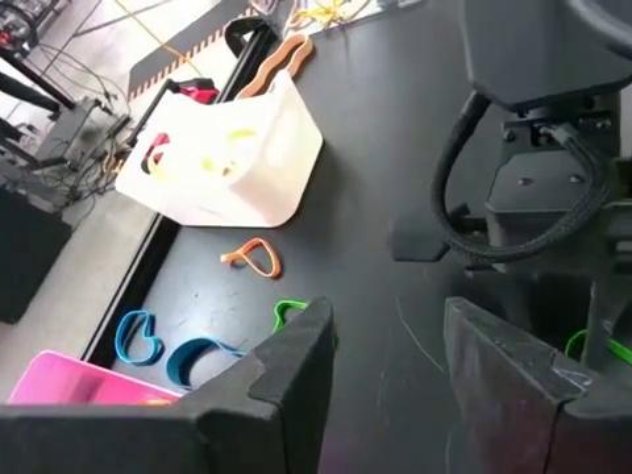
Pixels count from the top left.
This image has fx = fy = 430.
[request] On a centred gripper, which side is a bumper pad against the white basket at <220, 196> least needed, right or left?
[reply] Right
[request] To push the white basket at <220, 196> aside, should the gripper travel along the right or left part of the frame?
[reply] Left
